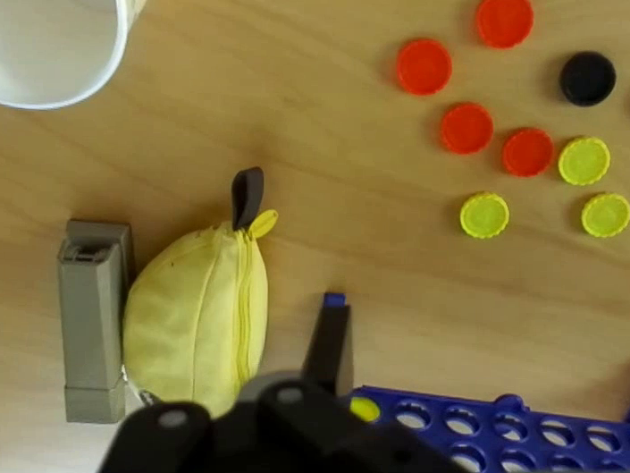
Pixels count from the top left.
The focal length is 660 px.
Give me a length estimate for the grey stapler. I need it in mm. About 135 mm
If I'm looking through this camera, how far away is the yellow pouch, in mm? About 416 mm
How far is the grey stapler from me, looking through this camera, in mm? About 420 mm
